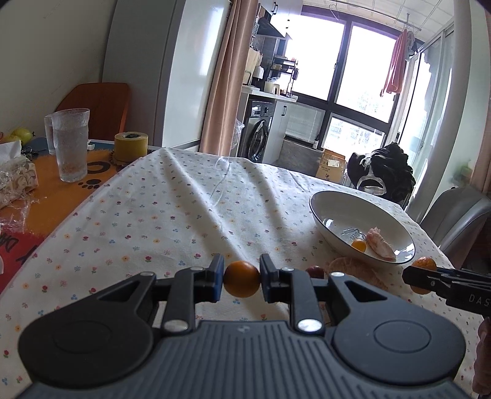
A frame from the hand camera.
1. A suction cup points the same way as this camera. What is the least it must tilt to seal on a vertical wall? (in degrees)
27°.
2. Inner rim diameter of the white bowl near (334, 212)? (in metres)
0.197 m.
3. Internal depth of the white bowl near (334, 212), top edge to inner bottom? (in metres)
0.033 m.
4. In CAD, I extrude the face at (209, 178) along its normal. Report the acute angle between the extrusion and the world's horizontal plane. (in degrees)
90°.
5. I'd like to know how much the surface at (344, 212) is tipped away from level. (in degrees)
28°.
